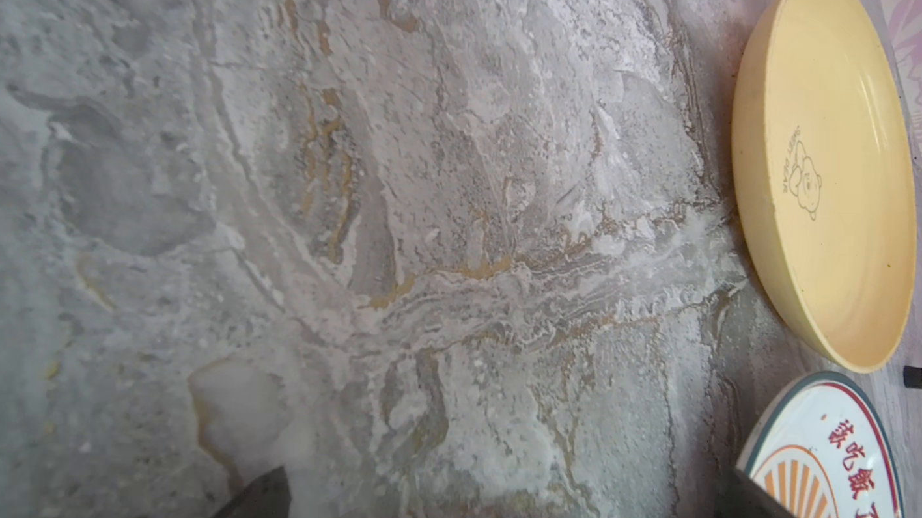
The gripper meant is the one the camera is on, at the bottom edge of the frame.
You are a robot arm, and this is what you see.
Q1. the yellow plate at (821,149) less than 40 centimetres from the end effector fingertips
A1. yes

